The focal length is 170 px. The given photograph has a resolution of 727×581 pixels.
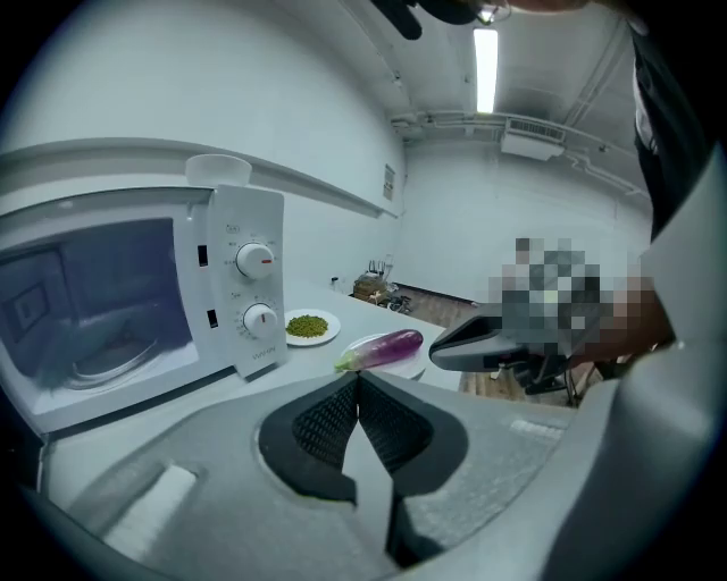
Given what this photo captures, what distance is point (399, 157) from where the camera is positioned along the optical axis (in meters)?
2.64

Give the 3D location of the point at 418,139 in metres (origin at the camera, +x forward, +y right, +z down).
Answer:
(2.564, 1.133, -2.860)

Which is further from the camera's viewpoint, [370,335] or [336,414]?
[370,335]

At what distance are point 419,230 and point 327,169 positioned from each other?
7.190 feet

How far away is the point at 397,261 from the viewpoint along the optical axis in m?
3.45

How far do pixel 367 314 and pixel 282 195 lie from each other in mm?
361

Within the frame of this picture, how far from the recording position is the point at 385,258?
10.737 feet

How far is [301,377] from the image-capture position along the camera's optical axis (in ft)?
0.79

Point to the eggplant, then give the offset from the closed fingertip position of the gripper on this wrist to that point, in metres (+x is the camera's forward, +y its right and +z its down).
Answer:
[381,348], offset (0.166, 0.029, 0.047)

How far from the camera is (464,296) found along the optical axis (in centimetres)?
290.6

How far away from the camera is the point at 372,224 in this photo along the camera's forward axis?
260.3 centimetres

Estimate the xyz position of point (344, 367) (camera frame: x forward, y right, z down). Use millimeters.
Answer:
(244, -21, 118)

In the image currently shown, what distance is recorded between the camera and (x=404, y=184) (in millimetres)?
3035

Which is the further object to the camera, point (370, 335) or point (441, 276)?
point (441, 276)

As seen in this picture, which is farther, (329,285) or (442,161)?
(442,161)

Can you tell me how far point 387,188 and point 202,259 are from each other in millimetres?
2970

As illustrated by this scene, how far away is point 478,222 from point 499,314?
3.26 m

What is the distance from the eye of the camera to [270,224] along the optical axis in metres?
0.18
